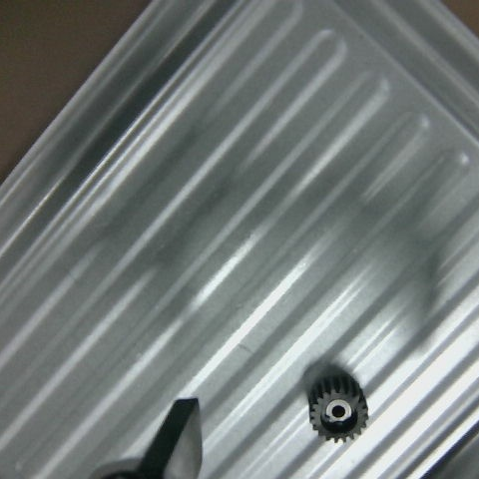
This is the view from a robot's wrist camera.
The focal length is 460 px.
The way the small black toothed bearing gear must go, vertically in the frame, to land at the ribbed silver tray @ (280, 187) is up.
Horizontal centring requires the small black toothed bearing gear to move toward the left.
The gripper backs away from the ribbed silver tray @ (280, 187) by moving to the right.
